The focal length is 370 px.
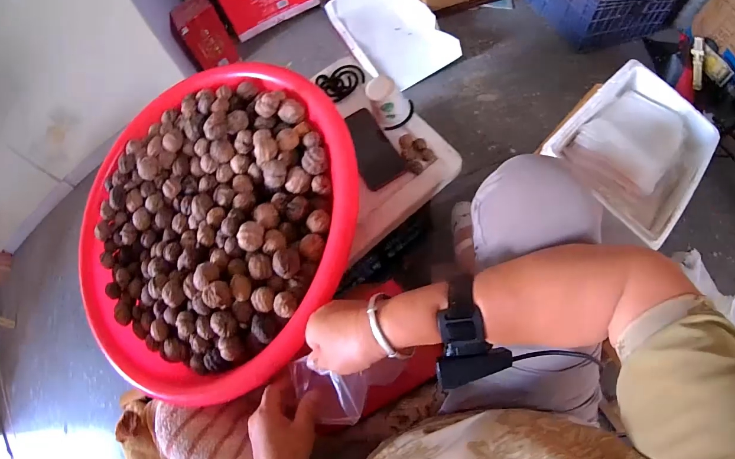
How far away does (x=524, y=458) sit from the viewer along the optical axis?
0.208 meters

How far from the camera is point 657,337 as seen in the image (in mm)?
173

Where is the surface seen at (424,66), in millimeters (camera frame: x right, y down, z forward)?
(153, -488, 1003)

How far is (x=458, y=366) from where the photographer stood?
1.027 feet

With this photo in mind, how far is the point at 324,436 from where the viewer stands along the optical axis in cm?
51.0

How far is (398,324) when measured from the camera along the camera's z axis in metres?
0.292

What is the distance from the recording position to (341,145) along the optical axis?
460 mm

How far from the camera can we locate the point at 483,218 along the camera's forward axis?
352 millimetres

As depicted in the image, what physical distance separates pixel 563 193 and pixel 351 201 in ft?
0.782

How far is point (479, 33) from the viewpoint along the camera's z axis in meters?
1.062

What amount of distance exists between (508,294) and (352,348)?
0.141 m

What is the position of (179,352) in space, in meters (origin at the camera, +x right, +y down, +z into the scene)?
(-0.276, 0.168, 0.448)

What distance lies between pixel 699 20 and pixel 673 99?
37.13 inches

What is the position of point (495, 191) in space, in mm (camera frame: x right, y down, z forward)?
(125, -38, 342)

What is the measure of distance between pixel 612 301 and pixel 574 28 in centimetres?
108.4

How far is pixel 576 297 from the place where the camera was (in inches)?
9.64

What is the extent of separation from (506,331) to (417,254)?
56.9cm
